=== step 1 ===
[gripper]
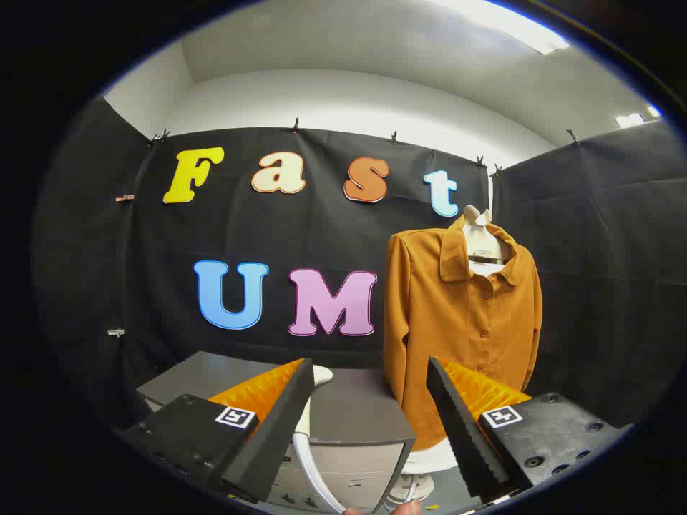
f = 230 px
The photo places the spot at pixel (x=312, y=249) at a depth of 96 centimeters.
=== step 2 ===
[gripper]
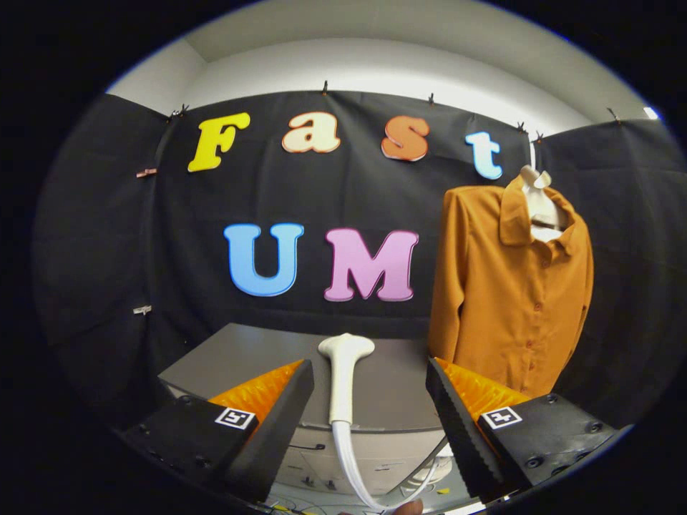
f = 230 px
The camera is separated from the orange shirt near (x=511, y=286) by 36 centimeters.
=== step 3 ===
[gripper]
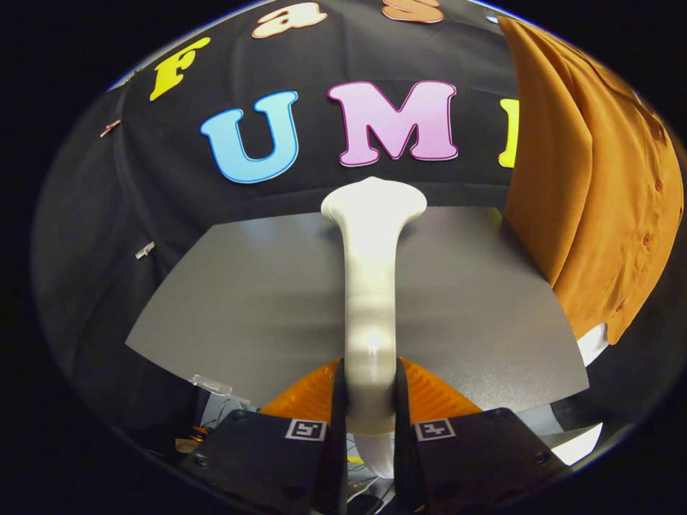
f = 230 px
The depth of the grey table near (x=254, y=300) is 24 centimeters.
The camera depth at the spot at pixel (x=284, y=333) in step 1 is 90 centimeters.
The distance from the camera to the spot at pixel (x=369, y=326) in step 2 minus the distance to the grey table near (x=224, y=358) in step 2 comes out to 51 centimeters.
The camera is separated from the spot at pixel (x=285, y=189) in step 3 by 70 centimeters.
